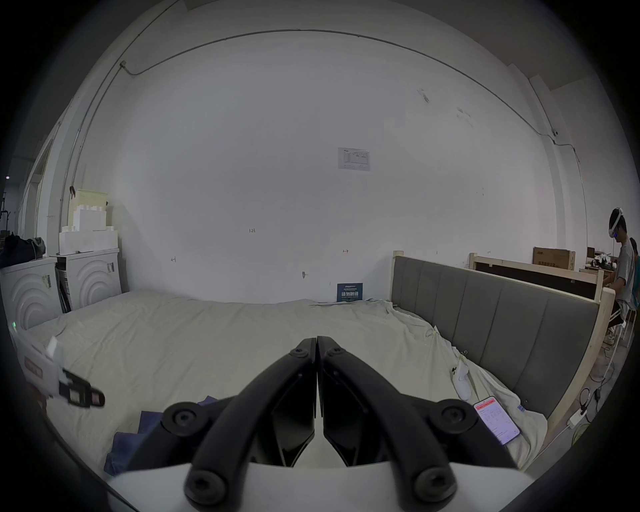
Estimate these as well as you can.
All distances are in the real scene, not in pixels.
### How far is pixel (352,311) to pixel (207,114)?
174.1 centimetres

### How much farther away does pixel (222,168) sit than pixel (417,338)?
45.3 centimetres

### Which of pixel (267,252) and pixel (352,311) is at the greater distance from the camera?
pixel (267,252)

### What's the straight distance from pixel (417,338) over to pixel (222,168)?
147.1 centimetres

